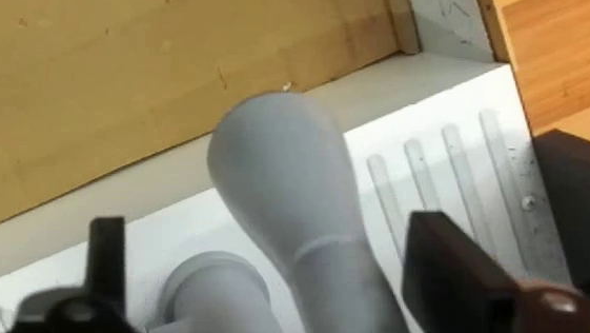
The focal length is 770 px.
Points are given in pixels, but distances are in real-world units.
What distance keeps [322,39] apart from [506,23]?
0.121 metres

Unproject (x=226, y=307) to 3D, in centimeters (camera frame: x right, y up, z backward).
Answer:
(-2.7, -5.6, -30.5)

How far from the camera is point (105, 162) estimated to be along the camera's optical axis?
453mm

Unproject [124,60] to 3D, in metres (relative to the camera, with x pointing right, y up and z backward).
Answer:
(-0.098, 0.061, -0.437)

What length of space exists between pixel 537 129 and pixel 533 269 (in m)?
0.070

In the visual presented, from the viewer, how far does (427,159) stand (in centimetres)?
38.4

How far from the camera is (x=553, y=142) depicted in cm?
37.9

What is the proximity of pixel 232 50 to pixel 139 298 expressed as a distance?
163 millimetres

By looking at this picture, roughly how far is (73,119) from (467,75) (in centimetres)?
21.5

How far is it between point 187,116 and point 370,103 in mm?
114

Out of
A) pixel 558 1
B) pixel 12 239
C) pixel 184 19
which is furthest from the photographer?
pixel 184 19

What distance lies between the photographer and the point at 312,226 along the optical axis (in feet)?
0.573

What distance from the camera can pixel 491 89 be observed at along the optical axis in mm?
382

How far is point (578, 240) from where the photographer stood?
15.17 inches

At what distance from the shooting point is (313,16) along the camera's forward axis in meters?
0.460

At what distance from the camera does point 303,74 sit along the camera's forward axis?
0.471 m

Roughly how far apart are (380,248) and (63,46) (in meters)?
0.205

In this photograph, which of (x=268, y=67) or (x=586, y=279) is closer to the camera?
(x=586, y=279)

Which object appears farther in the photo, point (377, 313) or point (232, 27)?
point (232, 27)

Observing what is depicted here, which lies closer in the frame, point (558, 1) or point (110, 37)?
point (558, 1)

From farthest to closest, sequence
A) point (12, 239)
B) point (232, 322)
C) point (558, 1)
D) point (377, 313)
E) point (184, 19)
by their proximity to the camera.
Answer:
point (184, 19) > point (12, 239) > point (558, 1) > point (232, 322) > point (377, 313)

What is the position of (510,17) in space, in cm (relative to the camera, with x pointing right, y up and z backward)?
(9.5, 6.7, -37.5)

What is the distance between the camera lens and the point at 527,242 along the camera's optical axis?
40.2 cm
